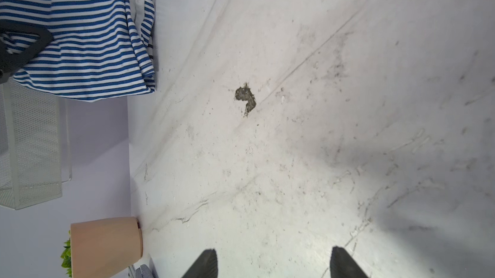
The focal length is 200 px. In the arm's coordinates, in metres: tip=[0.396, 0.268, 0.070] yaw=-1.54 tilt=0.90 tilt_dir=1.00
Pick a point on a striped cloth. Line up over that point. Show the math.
Striped cloth: at (94, 65)
Where the gripper would land: (325, 227)
Error right in the picture ~ -0.375 m
Error up in the picture ~ 0.175 m
Picture right, in the arm's axes = (cos(yaw), sin(yaw)) = (cos(-1.54), sin(-1.54)) = (0.031, -1.000)
Picture up, in the arm's axes = (-sin(yaw), cos(yaw)) = (1.000, 0.031)
Move = error right * picture right + error up * picture up = -0.375 * (0.031, -1.000) + 0.175 * (1.000, 0.031) = (0.163, 0.380) m
New position = tip + move = (0.396, 0.268) + (0.163, 0.380) = (0.559, 0.648) m
Length of the move = sqrt(0.163**2 + 0.380**2) = 0.413 m
Lined up before moving (within 0.02 m)? 0.413 >= 0.02, so no
